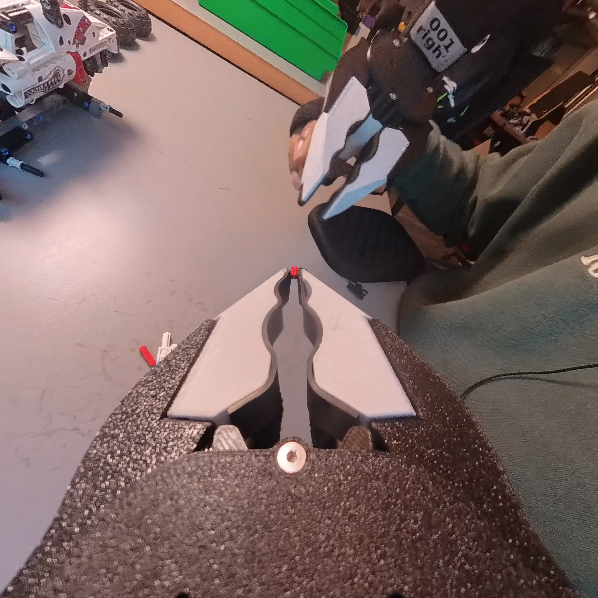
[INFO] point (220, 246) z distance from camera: 24.7 centimetres
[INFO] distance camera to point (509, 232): 28.2 centimetres
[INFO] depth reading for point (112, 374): 15.7 centimetres
